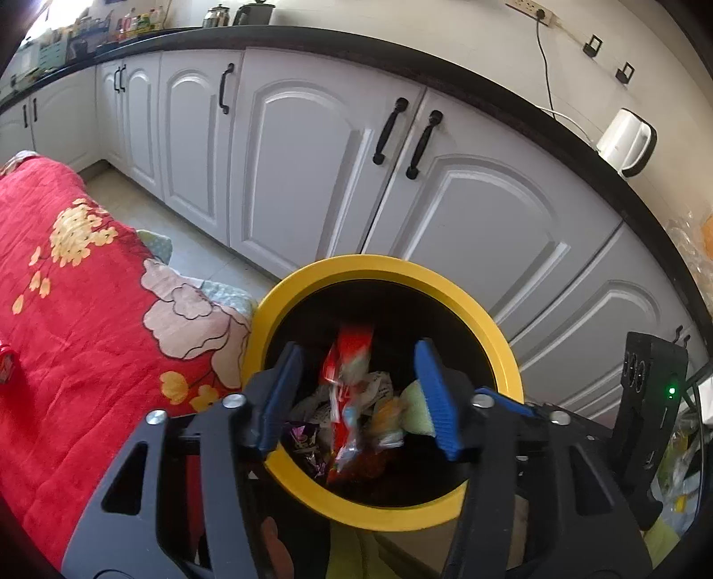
From the lens, the point at 465,422 is about 7.0 centimetres away.
From the lens, the point at 279,83 is about 41.3 centimetres away.
The point at 535,97 is at a depth of 58.6 centimetres.
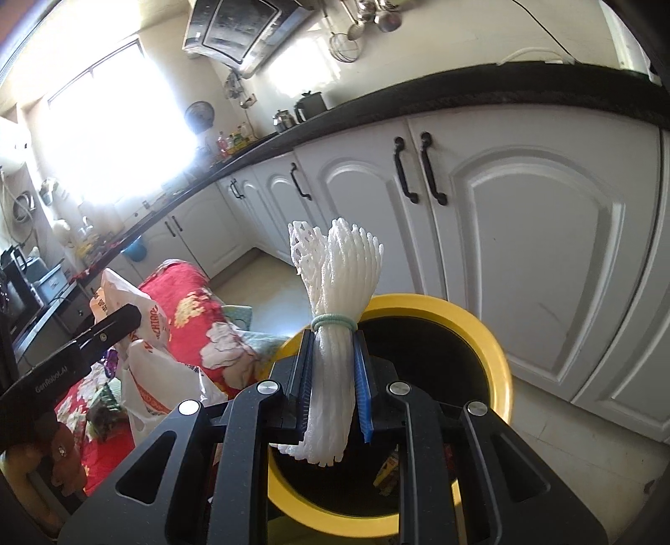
From the lens, the point at 180,410 is about 6.1 centimetres away.
From the lens, the point at 486,219 is about 34.8 centimetres away.
The point at 168,109 is at a depth of 158.1 centimetres.
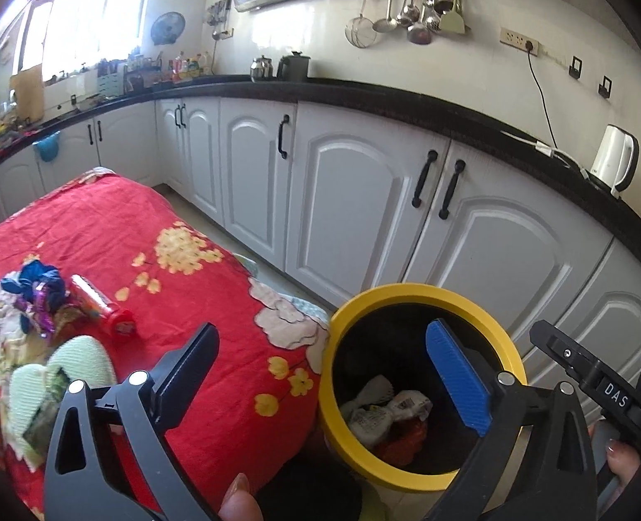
From the lens, the point at 201,53 is about 131.9 centimetres away.
From the lens, the point at 289,184 is about 71.7 centimetres away.
The point at 219,73 is at a depth of 138.6 centimetres.
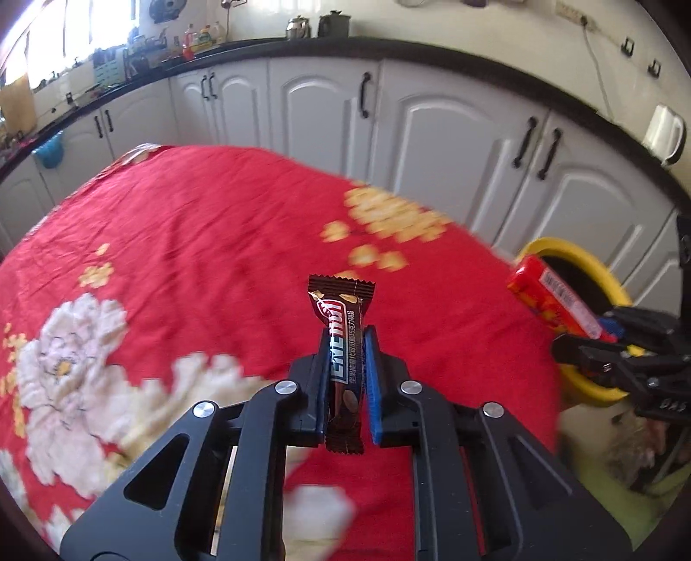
From the lens, the point at 440,159 is about 56.5 centimetres away.
From the lens, the point at 477,274 is about 18.8 centimetres away.
The point at 564,374 is at a depth of 13.8 centimetres.
